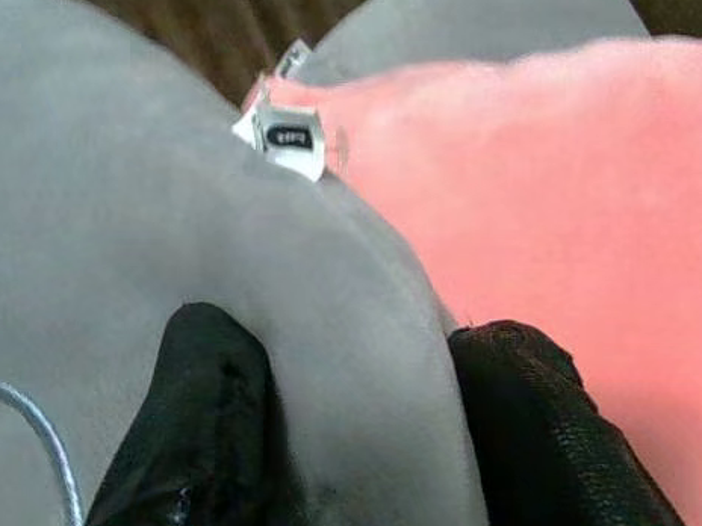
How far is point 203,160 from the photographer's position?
0.11 metres

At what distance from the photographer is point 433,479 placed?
6.6 cm

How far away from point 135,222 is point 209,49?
13.48 inches

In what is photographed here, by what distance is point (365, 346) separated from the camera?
7.6 centimetres

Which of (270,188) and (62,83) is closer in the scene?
(270,188)

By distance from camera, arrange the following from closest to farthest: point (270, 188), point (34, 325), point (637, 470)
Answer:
point (637, 470) < point (270, 188) < point (34, 325)

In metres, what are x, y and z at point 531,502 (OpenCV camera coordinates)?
(0.018, 0.024, 0.063)

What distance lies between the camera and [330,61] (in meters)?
0.39

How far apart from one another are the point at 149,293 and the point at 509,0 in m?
0.35

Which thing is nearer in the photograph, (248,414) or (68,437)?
(248,414)

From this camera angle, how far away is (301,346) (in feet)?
0.26

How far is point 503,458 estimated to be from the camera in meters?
0.07

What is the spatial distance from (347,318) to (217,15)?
39.2cm

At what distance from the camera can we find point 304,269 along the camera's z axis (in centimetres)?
8.4

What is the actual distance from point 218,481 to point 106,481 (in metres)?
0.01

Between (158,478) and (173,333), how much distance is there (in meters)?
0.03

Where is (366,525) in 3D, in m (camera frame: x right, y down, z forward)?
(0.002, 0.029, 0.068)

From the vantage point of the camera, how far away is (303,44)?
42.9 cm

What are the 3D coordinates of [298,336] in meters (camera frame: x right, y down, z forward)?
(-0.007, 0.010, 0.080)

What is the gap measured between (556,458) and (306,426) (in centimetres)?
2.9

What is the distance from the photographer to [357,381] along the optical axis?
2.92 inches

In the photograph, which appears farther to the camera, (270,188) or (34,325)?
(34,325)

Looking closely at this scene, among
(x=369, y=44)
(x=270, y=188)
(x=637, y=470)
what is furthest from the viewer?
(x=369, y=44)
